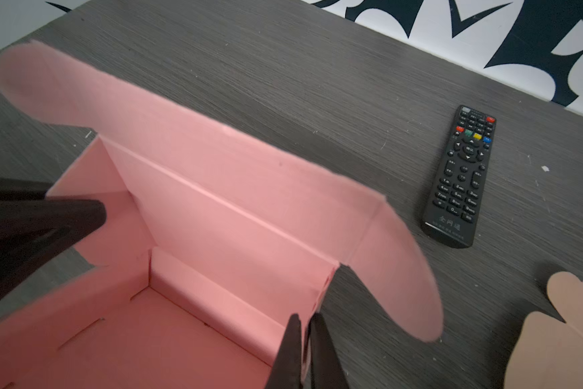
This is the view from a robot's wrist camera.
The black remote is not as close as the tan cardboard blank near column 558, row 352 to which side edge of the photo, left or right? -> right
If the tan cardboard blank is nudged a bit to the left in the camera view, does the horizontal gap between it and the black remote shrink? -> yes
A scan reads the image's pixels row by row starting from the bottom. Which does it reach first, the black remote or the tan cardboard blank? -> the tan cardboard blank
